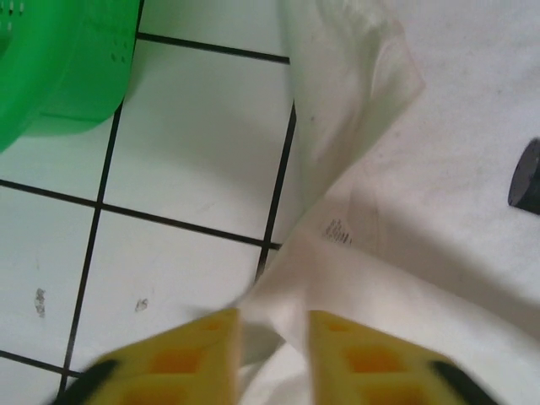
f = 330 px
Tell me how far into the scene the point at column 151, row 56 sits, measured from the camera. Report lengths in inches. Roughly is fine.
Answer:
about 7 inches
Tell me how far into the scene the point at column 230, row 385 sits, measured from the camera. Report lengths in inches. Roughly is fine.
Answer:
about 3 inches
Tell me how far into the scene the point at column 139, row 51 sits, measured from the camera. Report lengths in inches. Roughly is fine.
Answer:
about 7 inches
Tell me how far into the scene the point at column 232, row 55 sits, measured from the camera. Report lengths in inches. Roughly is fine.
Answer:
about 7 inches
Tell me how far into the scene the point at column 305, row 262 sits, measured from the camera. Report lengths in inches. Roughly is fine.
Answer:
about 7 inches
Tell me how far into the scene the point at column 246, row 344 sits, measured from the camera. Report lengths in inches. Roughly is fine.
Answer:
about 7 inches
